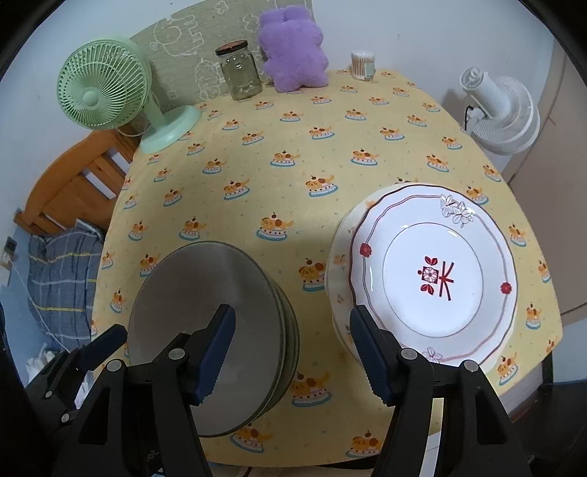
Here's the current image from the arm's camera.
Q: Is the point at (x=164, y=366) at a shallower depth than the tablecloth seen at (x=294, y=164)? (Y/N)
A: Y.
